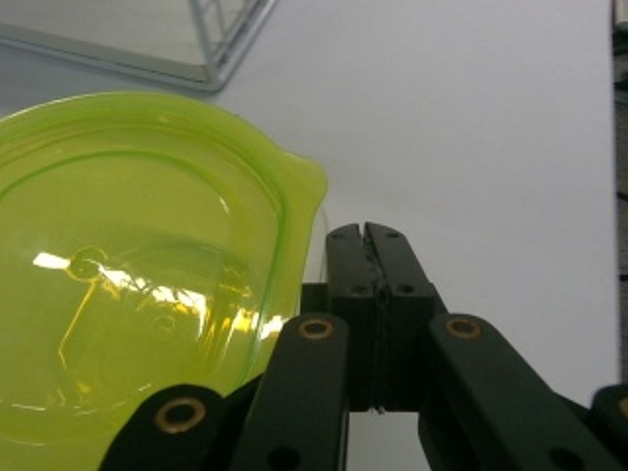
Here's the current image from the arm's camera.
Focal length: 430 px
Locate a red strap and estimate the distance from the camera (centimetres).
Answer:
No red strap visible
Give a pixel on the lid, and its distance along the optical axis in centimetres.
Answer:
x=106, y=285, 15.5 cm
Which one is closer to the lens, point x=395, y=171 or point x=403, y=267, in this image?
Answer:
Point x=403, y=267
